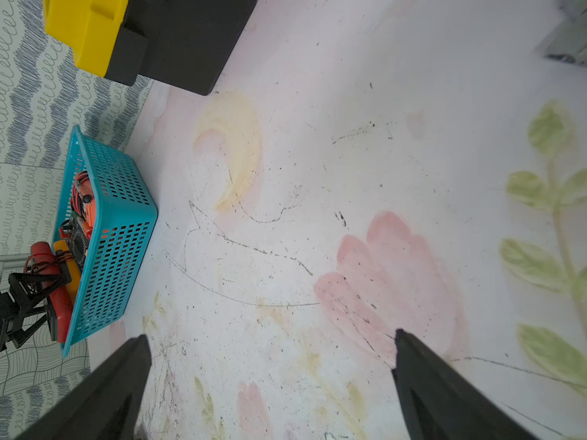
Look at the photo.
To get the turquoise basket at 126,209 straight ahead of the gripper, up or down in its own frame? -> Down
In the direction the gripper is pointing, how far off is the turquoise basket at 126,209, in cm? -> About 30.2 centimeters
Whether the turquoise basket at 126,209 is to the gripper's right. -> No
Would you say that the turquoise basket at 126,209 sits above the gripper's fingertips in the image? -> Yes
